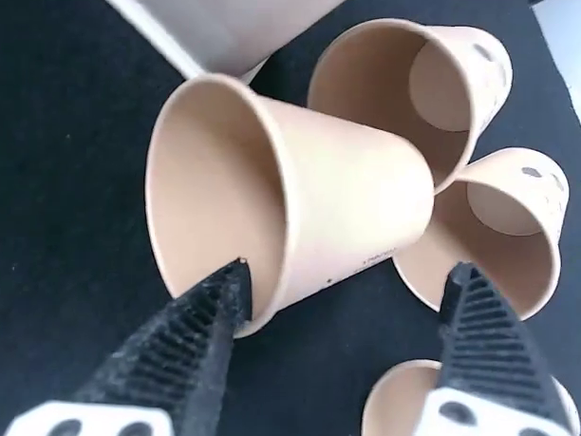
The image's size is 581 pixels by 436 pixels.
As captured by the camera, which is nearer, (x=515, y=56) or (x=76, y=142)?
(x=76, y=142)

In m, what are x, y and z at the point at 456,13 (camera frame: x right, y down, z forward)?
(0.117, -0.144, 0.306)

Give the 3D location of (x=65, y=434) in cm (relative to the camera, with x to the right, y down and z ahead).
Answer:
(-3.9, 3.7, 7.3)

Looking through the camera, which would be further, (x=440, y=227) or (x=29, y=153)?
(x=440, y=227)

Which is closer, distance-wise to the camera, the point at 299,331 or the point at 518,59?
the point at 299,331

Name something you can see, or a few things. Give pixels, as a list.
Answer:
- tipped paper cup (297,212)

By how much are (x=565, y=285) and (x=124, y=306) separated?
0.343m

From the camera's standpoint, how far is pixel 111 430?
0.073 meters

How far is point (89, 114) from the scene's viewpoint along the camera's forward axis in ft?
0.481

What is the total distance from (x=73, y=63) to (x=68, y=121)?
0.066 feet

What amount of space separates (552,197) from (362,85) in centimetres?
9.6

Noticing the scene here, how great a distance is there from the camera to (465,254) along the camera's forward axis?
9.04 inches

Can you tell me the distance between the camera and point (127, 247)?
0.487 ft

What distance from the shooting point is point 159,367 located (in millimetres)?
90

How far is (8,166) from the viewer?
13.1 cm

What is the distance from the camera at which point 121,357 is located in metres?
0.090

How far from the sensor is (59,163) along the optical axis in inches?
5.51
